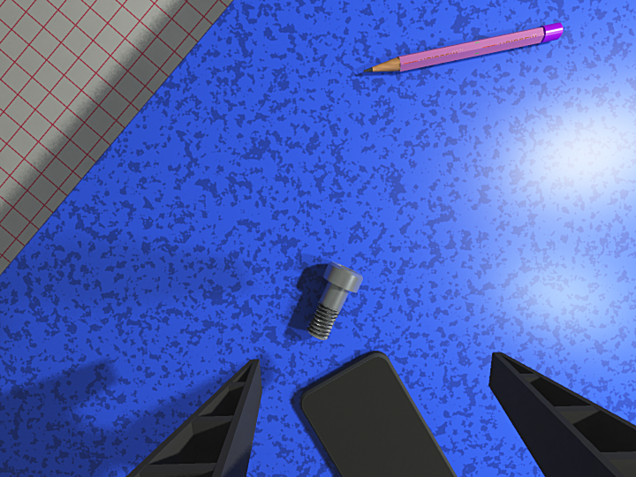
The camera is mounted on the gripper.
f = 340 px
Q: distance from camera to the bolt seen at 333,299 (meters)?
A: about 0.219 m
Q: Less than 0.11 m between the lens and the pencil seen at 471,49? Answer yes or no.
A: no
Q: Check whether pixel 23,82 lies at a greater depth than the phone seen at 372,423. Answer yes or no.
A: yes
